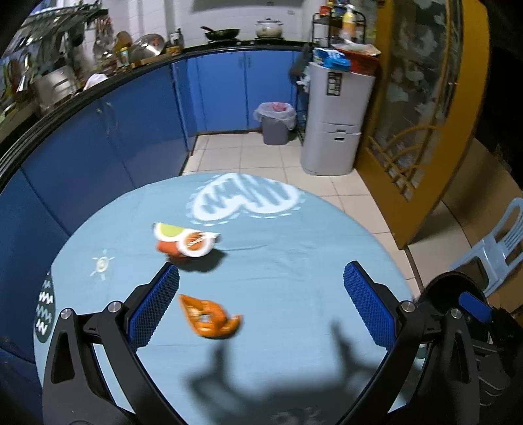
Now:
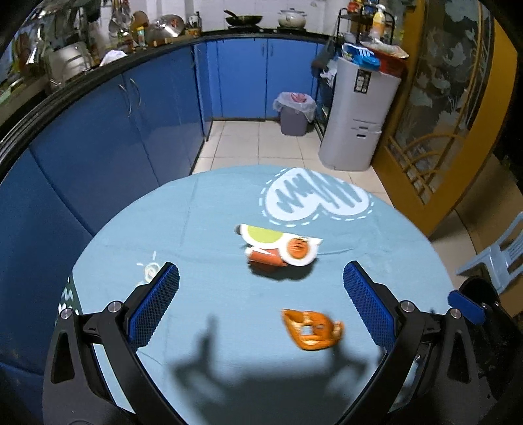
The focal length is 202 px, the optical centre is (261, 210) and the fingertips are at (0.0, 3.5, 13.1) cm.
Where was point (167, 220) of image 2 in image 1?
[117, 224]
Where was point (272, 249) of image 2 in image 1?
[172, 242]
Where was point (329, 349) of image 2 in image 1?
[225, 340]
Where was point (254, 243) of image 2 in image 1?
[161, 237]
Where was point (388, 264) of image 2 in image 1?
[308, 261]
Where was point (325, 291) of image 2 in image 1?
[228, 284]
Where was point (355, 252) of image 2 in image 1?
[270, 248]
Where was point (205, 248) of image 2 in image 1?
[139, 245]
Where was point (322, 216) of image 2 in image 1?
[242, 215]
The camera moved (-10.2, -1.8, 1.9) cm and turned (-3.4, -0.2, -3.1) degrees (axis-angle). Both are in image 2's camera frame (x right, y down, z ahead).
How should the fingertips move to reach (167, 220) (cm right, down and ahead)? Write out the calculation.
In image 1: (117, 224)
Lens distortion: too large to triangulate
Estimated depth: about 23.4 cm
Right of the camera: about -11.9 cm
Down from the camera: about 1.3 cm
Offset = (right, down, depth) - fingertips = (-11.9, 1.3, 23.4) - (0.0, 3.5, 13.1) = (-11.9, -2.2, 10.3) cm
Between the fingers? no
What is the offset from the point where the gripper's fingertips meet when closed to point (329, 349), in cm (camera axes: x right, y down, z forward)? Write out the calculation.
In image 1: (225, 340)
Lens distortion: too large to triangulate
Estimated depth: about 14.7 cm
Right of the camera: about 6.3 cm
Down from the camera: about 13.0 cm
Offset = (right, down, depth) - fingertips = (6.3, 13.0, 14.7) - (0.0, 3.5, 13.1) = (6.3, 9.5, 1.6) cm
Between the fingers? no
